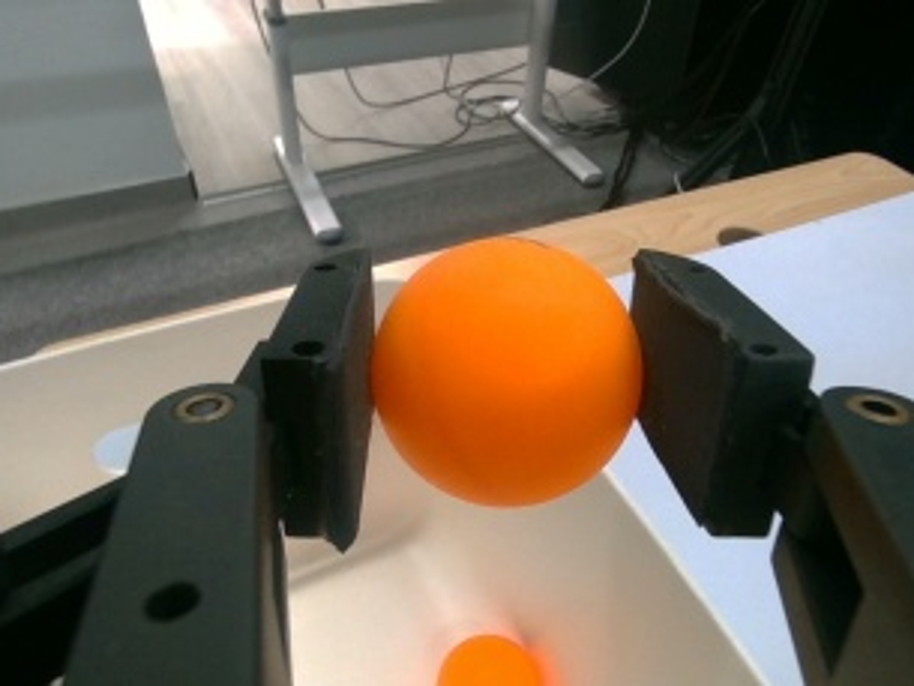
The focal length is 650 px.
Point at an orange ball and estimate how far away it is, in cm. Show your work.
Location: (489, 684)
Opposite edges: (439, 677), (540, 677)
Size in pixels = 540 − 439 = 101 px
Real size ≈ 4.0 cm
Distance = focal length × real size ÷ size in pixels = 650 × 4.0 ÷ 101 = 25.7 cm
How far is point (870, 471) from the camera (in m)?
0.066
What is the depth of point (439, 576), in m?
0.300
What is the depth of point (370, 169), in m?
1.889
